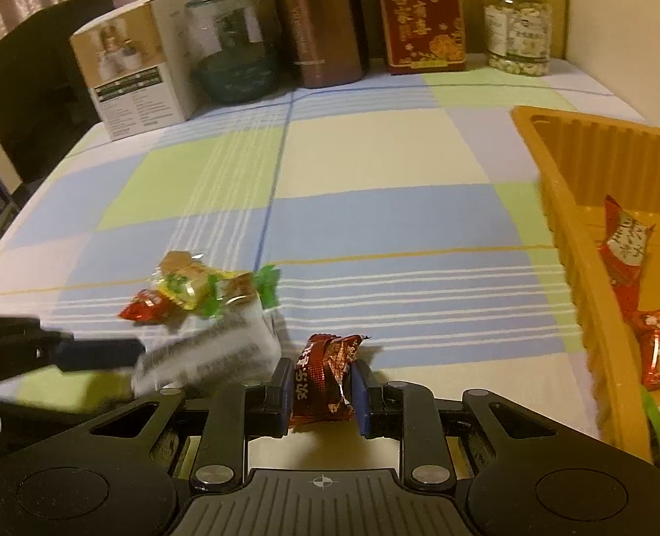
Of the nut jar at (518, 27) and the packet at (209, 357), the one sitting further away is the nut jar.
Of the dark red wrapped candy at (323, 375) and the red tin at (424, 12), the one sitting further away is the red tin.
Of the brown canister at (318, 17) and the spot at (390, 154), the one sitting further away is the brown canister at (318, 17).
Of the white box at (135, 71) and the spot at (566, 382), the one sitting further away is the white box at (135, 71).
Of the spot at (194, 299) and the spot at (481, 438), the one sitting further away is the spot at (194, 299).
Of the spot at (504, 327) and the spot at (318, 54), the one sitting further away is the spot at (318, 54).
